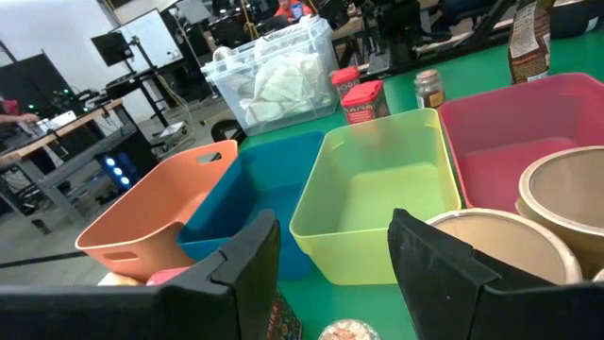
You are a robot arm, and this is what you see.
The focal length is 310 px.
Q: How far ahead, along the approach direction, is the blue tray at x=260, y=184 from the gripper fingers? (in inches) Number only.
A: 13.7
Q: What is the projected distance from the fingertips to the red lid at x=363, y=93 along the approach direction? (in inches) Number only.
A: 14.8
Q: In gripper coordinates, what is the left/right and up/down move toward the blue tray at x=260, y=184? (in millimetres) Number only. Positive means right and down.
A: [-80, 125]
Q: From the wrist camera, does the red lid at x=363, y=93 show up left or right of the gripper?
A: right
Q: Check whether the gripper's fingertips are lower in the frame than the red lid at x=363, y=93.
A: yes
